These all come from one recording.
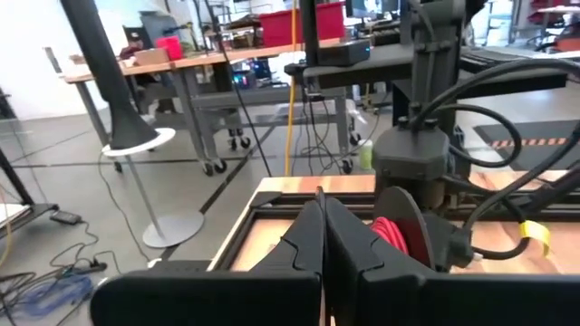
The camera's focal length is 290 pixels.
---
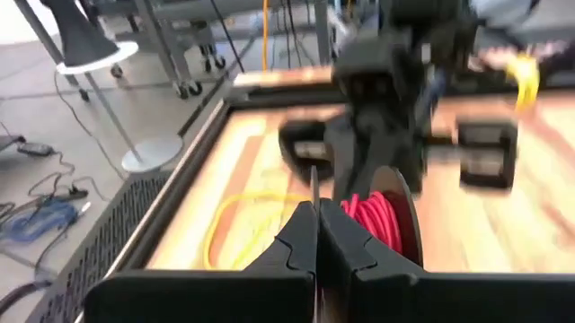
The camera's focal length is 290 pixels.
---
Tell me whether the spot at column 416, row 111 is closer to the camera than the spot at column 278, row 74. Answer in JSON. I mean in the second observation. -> {"value": true}
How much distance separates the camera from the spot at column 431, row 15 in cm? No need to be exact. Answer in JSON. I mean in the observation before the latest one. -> {"value_cm": 30}
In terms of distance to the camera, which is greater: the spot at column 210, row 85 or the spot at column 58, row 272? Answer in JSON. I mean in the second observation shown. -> {"value": "spot at column 210, row 85"}
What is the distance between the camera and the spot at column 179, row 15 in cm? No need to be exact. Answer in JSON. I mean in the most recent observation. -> {"value_cm": 204}
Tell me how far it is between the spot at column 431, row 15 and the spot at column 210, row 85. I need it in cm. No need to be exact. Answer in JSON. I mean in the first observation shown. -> {"value_cm": 250}
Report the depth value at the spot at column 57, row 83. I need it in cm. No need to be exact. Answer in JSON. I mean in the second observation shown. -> {"value_cm": 309}
